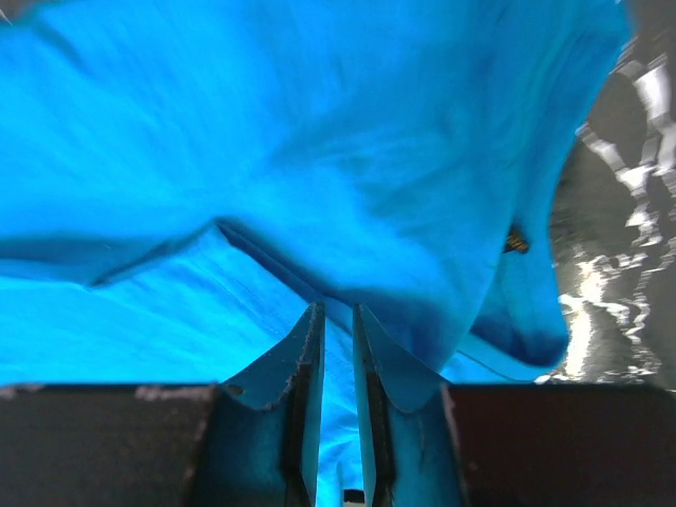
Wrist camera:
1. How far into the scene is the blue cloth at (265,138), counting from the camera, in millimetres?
I'd say 155 mm.
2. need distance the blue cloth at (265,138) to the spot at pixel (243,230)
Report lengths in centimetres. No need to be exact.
About 5 cm.
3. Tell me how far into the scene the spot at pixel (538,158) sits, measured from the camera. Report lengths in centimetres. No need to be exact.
Depth: 15 cm.
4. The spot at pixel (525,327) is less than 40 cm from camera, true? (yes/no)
yes
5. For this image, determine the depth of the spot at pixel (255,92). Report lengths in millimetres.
It's 144 mm away.
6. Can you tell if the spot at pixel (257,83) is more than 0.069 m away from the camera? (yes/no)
yes
